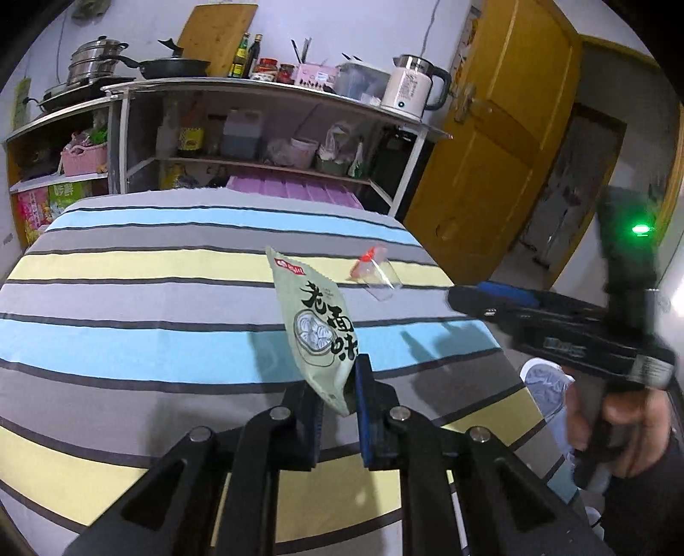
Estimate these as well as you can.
Operator: Which of these is closer to the viewer: the point at [148, 175] or the point at [494, 364]?
Robot: The point at [494, 364].
Operator: Say which is more distant from the camera: the point at [357, 137] or the point at [297, 273].
Robot: The point at [357, 137].
Operator: How far is the point at [175, 402] from me, looking through this camera, in inches? Roughly is fine.
Robot: 5 inches.
Operator: Quick one: depth of the point at [243, 415], in inches? Roughly is fine.
Robot: 5 inches.
Operator: Along the viewing direction, how far away is the point at [404, 243], in inches? Roughly is fine.
Robot: 15 inches.
